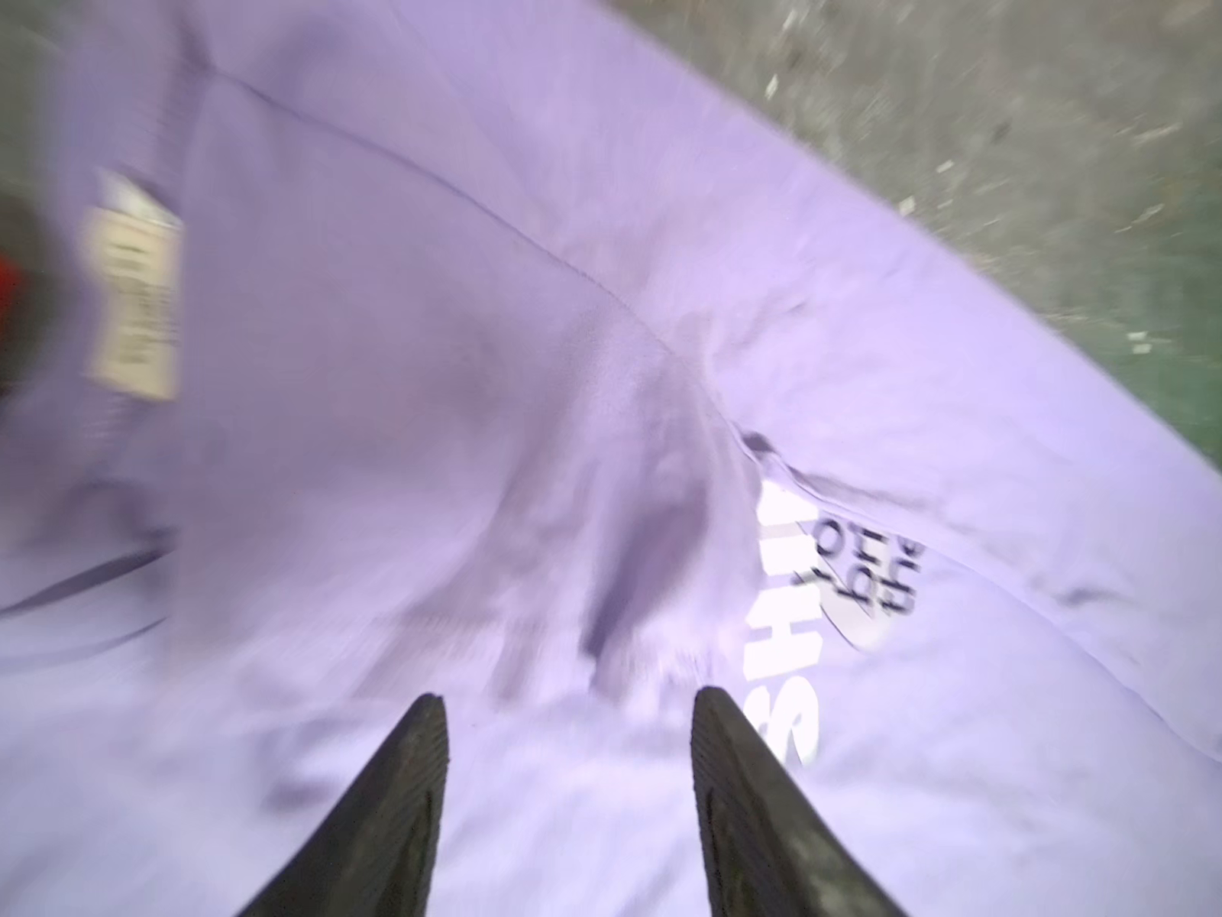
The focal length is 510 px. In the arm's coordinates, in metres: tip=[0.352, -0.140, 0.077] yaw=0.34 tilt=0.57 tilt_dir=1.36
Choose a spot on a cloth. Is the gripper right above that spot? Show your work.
Cloth: pixel (559, 326)
Where the gripper would land: (498, 622)
Offset right in the image ≈ 0.018 m
Offset up in the image ≈ 0.085 m
Image right, in the arm's axes = (cos(yaw), sin(yaw)) = (cos(0.34), sin(0.34)) = (0.943, 0.333)
Image up, in the arm's axes = (-sin(yaw), cos(yaw)) = (-0.333, 0.943)
Move = offset right × image right + offset up × image up = 0.018 × (0.943, 0.333) + 0.085 × (-0.333, 0.943) = (-0.011, 0.086) m
Target = tip + move = (0.352, -0.140) + (-0.011, 0.086) = (0.341, -0.054) m
Distance to move = √((-0.011)² + 0.086²) = 0.087 m
Lined up (within 0.02 m)? 0.087 ≥ 0.02, so no
